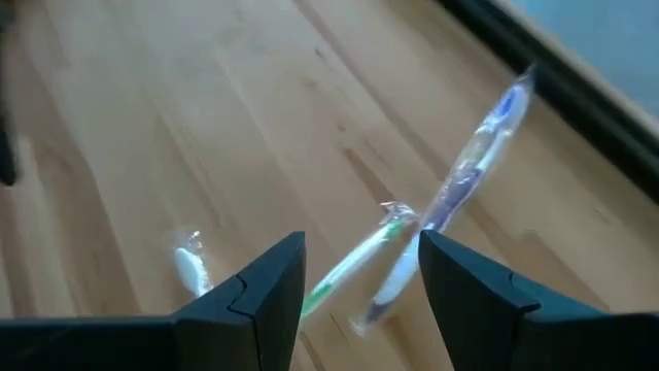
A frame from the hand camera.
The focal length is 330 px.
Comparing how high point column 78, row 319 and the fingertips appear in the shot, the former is lower.
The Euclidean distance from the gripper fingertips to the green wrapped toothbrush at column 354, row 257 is 112 mm.
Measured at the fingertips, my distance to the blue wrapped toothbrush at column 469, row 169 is 144 mm.
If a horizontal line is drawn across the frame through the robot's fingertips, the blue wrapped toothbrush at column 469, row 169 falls above it.
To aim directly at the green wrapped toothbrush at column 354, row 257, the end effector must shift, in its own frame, down.
